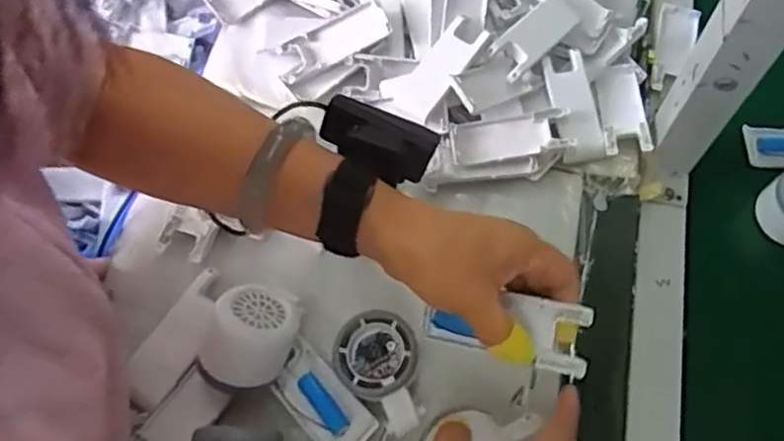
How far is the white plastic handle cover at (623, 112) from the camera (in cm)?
59.2
